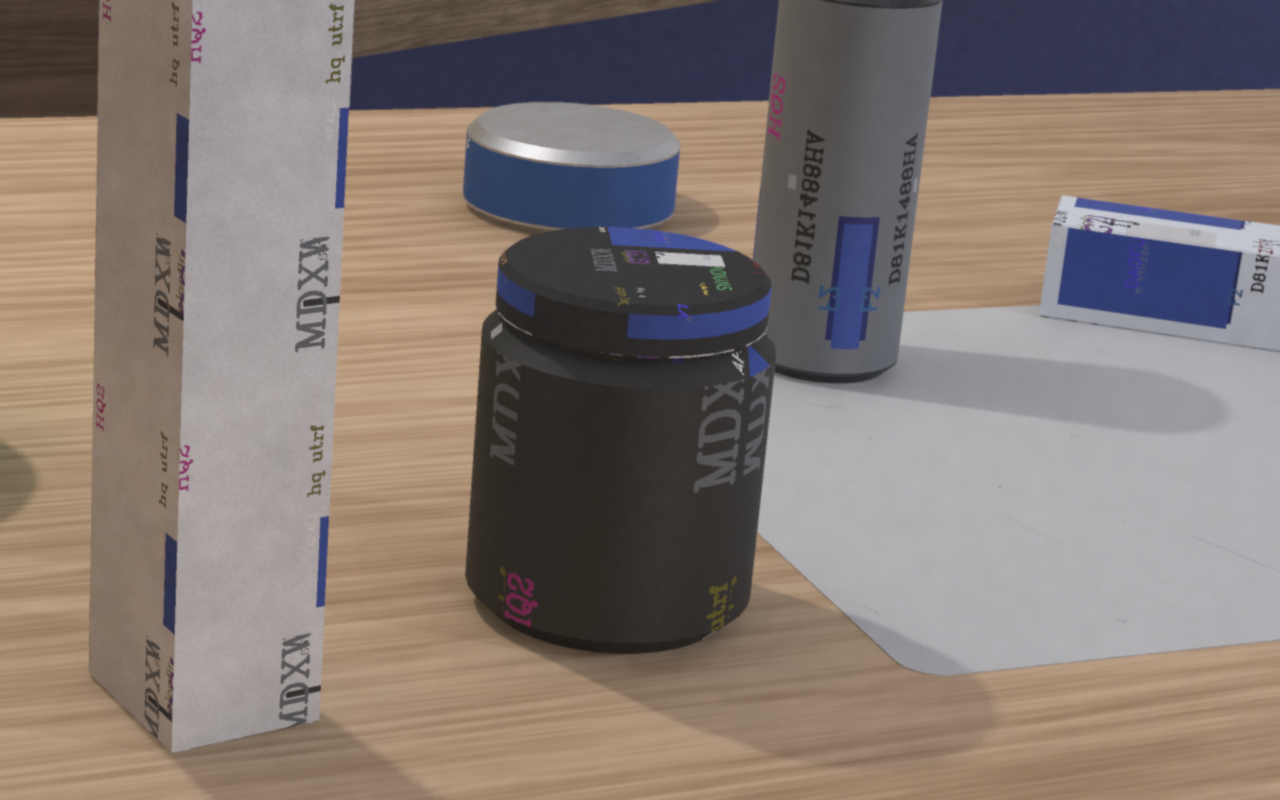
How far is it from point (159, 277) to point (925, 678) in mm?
229

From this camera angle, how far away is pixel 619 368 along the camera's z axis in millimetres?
661

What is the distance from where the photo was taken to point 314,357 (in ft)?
1.99

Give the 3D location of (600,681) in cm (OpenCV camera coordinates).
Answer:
(-1.0, 7.1, 67.4)

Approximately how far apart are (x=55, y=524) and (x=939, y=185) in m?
0.53

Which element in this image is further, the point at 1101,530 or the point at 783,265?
the point at 783,265

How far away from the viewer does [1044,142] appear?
1.25 m

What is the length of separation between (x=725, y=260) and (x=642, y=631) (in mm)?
99

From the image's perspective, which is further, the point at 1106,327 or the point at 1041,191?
the point at 1041,191

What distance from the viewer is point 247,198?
0.58 meters

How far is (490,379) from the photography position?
68.1 centimetres

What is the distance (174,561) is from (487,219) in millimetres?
464

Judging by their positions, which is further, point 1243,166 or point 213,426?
point 1243,166

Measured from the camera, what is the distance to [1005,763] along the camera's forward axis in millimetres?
650

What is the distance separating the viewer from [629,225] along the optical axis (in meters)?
1.04

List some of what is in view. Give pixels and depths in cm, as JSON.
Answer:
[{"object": "jar", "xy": [620, 438], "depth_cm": 66.3}]

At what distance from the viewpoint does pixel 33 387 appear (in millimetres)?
836

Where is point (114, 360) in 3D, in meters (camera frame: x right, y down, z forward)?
(-0.121, -0.009, 0.615)
